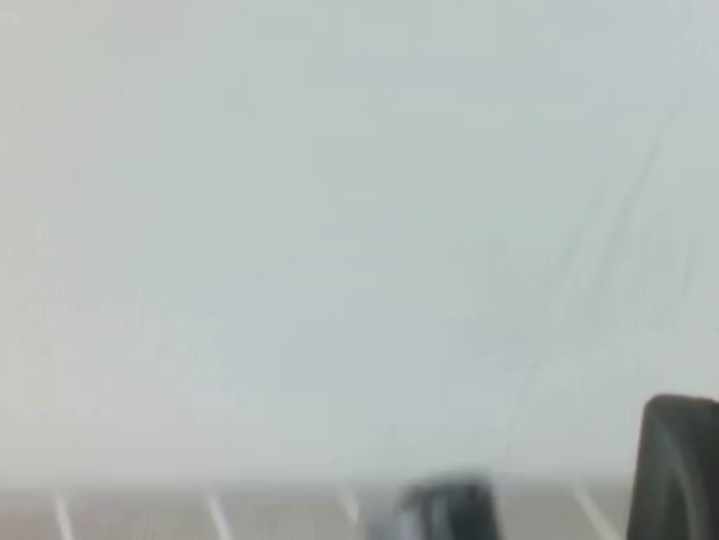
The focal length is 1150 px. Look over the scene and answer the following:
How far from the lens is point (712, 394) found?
458 mm

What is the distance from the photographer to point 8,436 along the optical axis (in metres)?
0.363

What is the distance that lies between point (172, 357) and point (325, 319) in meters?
0.051

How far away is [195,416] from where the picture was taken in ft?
1.255

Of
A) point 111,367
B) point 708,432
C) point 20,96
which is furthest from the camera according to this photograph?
point 111,367

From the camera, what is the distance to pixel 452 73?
346mm

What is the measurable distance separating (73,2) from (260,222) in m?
0.088

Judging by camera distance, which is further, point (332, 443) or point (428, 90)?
point (332, 443)

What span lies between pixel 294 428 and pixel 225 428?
25 mm

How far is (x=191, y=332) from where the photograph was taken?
365mm

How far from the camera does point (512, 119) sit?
362mm

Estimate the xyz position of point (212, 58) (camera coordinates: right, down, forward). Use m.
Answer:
(-0.041, -0.059, 0.319)

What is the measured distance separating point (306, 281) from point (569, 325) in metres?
0.104

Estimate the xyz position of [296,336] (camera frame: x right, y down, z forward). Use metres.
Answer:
(-0.021, 0.022, 0.379)

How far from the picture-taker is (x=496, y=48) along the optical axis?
0.347 m

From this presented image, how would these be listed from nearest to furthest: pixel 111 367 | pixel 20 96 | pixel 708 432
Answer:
pixel 708 432 → pixel 20 96 → pixel 111 367

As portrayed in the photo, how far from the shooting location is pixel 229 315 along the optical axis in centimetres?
36.6

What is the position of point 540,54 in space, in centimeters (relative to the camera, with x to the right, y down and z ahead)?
(5.5, -6.6, 35.3)

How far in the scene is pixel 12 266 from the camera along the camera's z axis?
0.333 m

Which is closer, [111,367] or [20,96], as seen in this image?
[20,96]

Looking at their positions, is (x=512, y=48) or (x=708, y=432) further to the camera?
(x=512, y=48)

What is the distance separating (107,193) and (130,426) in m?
0.086

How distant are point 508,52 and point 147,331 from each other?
5.52 inches
